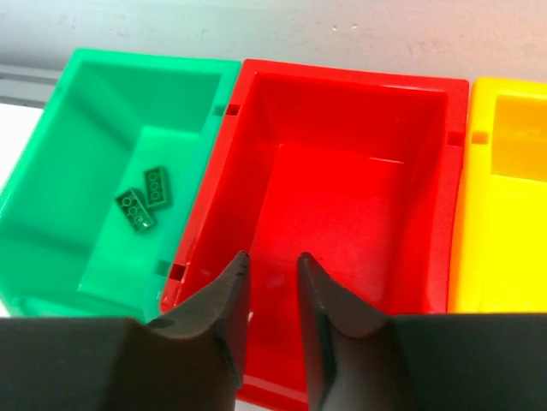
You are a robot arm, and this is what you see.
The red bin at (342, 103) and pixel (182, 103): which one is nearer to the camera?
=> The red bin at (342, 103).
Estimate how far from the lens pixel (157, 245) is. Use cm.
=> 24.8cm.
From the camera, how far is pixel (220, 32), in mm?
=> 282mm.
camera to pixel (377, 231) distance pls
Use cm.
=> 22.1cm.
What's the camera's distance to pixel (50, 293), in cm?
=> 21.8cm.
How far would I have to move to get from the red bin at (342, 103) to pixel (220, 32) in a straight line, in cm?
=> 15.2cm.
